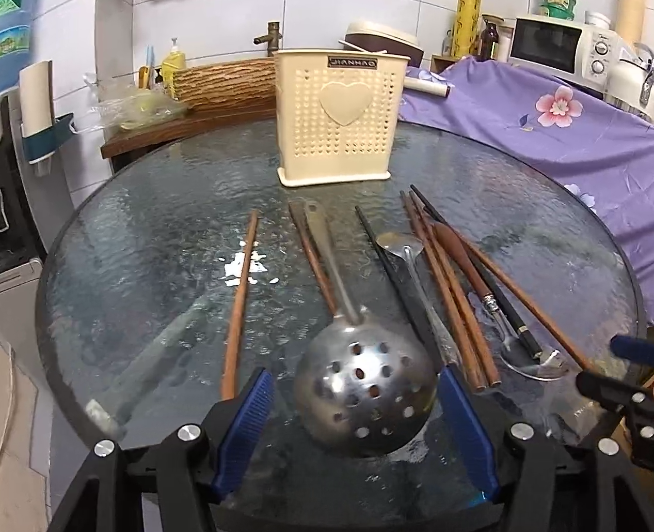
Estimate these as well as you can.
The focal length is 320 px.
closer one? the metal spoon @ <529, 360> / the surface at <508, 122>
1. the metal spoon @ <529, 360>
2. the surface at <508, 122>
1
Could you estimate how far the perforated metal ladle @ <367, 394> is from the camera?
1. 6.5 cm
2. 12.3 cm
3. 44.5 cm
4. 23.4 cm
2
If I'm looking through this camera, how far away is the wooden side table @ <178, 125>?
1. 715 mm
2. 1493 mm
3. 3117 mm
1
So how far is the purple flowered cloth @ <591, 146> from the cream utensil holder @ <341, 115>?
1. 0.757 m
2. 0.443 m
1
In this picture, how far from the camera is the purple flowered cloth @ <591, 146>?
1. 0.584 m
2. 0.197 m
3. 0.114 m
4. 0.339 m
1
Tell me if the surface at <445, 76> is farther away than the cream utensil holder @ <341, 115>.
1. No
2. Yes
2
